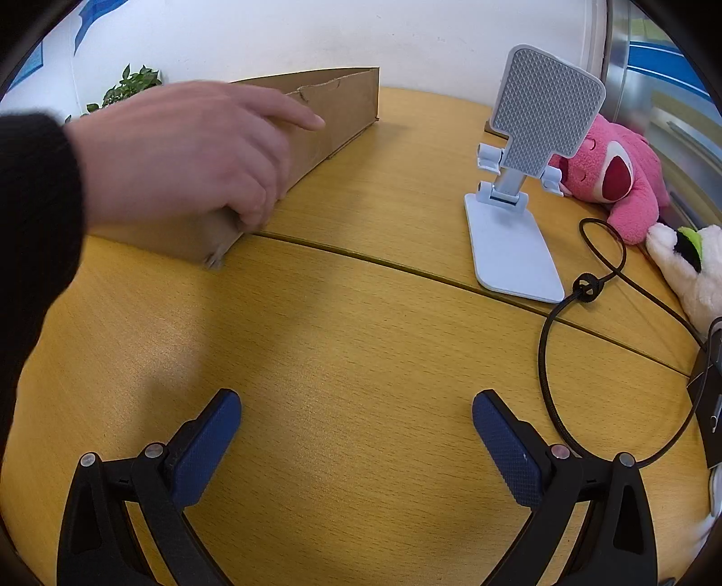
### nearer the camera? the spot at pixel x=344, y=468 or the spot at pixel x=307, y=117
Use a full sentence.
The spot at pixel x=344, y=468 and the spot at pixel x=307, y=117 differ in depth, and the closer of them is the spot at pixel x=344, y=468.

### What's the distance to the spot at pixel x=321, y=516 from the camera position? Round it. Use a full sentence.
The depth of the spot at pixel x=321, y=516 is 0.09 meters.

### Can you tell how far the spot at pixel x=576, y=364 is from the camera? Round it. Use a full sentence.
The range from the camera to the spot at pixel x=576, y=364 is 0.13 meters.

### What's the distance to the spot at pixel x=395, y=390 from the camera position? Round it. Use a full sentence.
The estimated depth of the spot at pixel x=395, y=390 from the camera is 0.12 meters.

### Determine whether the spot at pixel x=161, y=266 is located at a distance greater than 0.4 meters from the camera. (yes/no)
no

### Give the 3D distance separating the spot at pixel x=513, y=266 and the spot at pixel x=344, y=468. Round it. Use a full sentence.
A straight line from the spot at pixel x=513, y=266 to the spot at pixel x=344, y=468 would be 0.16 meters long.

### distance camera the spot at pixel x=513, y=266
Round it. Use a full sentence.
Looking through the camera, the spot at pixel x=513, y=266 is about 0.16 meters away.

